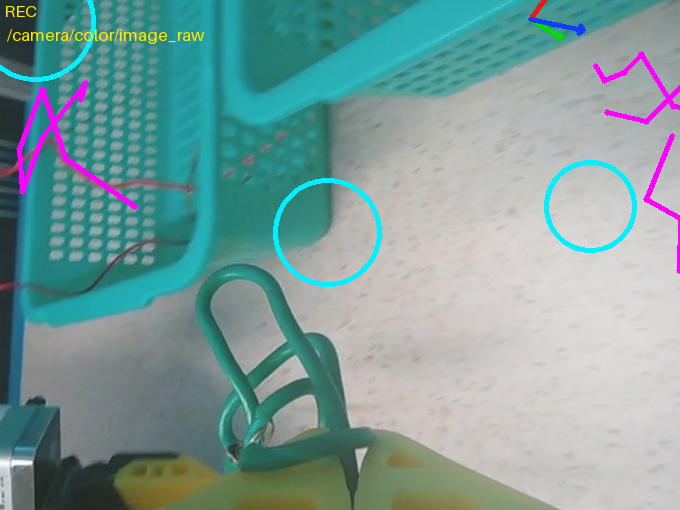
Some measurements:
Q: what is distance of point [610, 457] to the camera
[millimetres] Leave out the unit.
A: 213
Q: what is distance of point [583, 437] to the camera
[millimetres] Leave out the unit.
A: 220
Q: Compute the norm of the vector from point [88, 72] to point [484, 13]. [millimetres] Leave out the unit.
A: 408
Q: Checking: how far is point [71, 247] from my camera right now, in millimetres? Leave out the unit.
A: 430
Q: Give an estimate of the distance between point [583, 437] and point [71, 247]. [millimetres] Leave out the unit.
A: 376
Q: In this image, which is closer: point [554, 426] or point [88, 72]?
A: point [554, 426]
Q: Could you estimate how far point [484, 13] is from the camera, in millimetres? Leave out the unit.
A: 148
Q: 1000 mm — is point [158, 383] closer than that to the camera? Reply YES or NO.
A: YES
